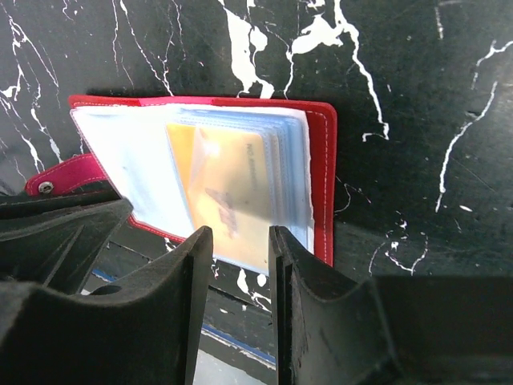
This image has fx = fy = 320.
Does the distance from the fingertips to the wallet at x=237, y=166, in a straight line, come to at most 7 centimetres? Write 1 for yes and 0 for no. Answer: 1
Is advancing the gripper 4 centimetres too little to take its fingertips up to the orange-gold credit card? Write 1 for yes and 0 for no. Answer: 0
